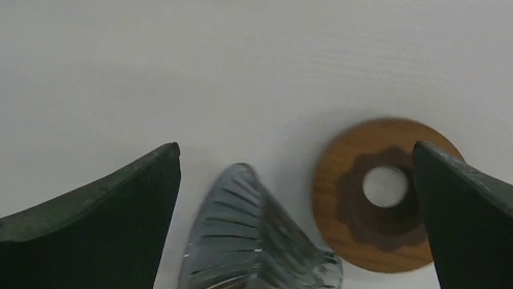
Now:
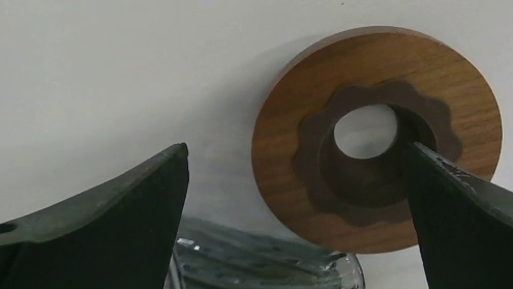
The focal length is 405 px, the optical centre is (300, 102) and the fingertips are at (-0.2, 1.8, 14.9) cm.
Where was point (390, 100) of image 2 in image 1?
[402, 163]
